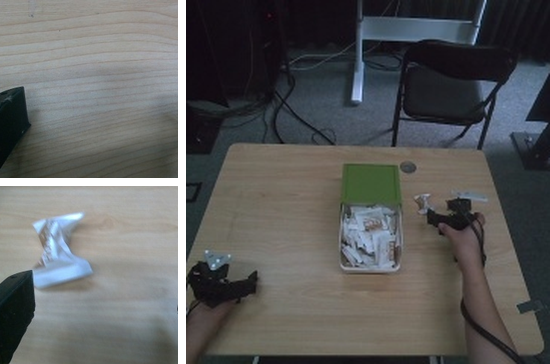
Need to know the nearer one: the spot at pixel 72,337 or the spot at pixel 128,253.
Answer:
The spot at pixel 72,337.
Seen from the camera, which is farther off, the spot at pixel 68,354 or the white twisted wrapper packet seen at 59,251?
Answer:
The white twisted wrapper packet seen at 59,251.
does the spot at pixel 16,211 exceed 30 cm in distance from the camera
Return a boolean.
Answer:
False
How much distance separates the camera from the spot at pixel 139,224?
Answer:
15.7 cm.
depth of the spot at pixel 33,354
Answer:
11.5 cm.
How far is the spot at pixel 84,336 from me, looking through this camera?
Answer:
11.7 cm.
